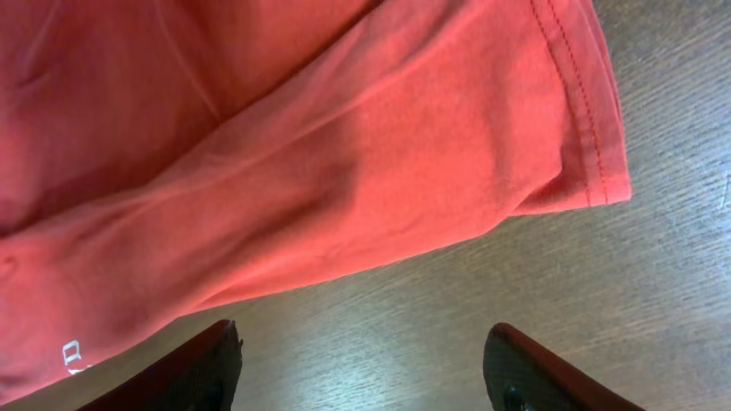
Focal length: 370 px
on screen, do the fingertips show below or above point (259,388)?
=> above
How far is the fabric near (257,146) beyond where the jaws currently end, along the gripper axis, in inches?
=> 5.2 inches
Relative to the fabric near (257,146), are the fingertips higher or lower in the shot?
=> lower
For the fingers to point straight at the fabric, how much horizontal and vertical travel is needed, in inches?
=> left by 2.4 inches, up by 0.5 inches
